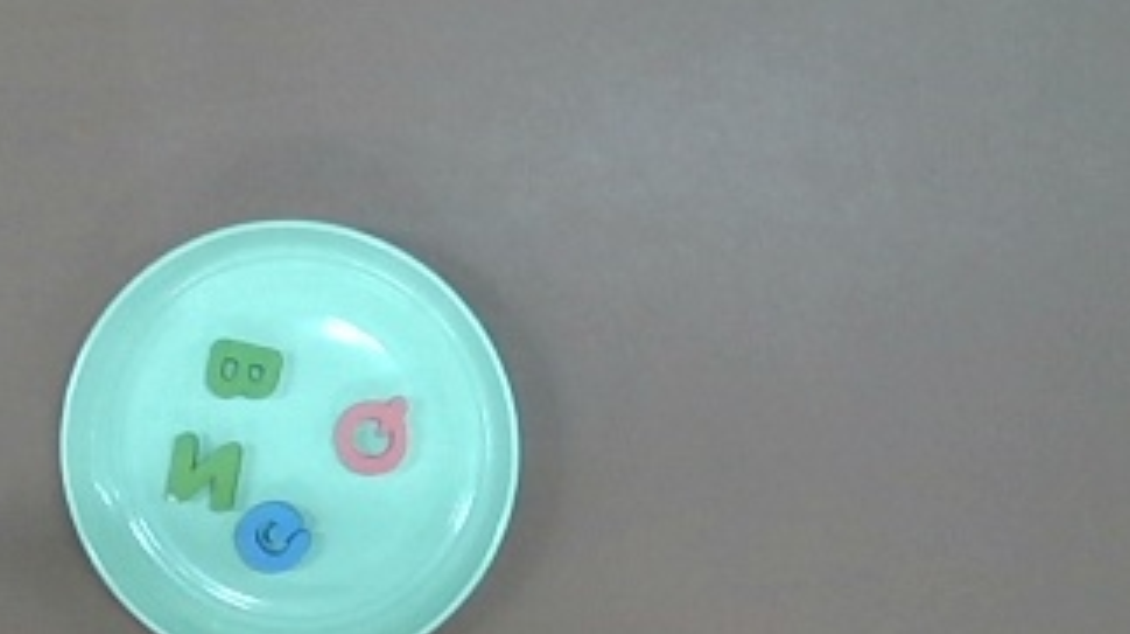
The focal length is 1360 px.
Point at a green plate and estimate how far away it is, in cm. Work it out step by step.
Location: (292, 439)
Edges: (61, 450), (516, 450)
Span in pixels = 516 - 61 = 455 px
True span ≈ 19.7 cm
Distance from the camera = focal length × true span / span in pixels = 1360 × 19.7 / 455 = 58.9 cm
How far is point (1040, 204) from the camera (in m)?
0.584
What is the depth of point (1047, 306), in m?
0.589
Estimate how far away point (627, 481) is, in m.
0.605
